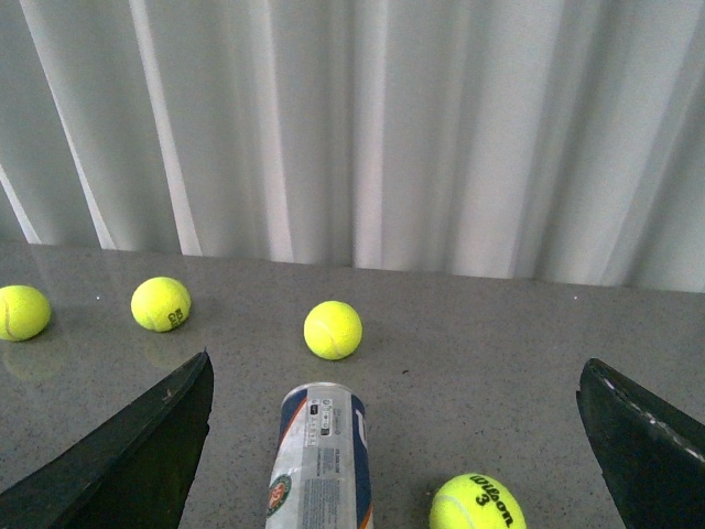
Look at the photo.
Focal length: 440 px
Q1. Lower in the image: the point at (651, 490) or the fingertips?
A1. the point at (651, 490)

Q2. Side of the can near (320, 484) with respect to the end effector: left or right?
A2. left

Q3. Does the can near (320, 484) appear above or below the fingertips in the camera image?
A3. below

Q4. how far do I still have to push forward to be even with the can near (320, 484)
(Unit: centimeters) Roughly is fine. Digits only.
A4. 11

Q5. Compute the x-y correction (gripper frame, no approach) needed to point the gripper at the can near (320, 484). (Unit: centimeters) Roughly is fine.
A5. left by 3, down by 21

